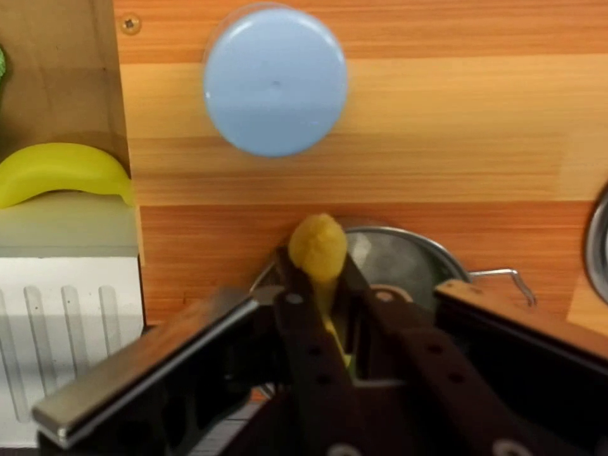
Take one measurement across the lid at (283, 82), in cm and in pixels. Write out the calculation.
Real size ~ 3.8 cm
Edge pixels: (203, 82), (346, 82)
Size in the image = 346 - 203 = 143 px
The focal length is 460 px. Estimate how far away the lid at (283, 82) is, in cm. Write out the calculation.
Distance = focal length * real size / size in the image = 460 * 3.8 / 143 = 12.2 cm
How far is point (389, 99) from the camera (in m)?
0.188
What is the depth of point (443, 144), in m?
0.194
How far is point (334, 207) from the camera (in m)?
0.207
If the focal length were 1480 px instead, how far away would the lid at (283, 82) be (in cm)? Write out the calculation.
Distance = focal length * real size / size in the image = 1480 * 3.8 / 143 = 39.3 cm
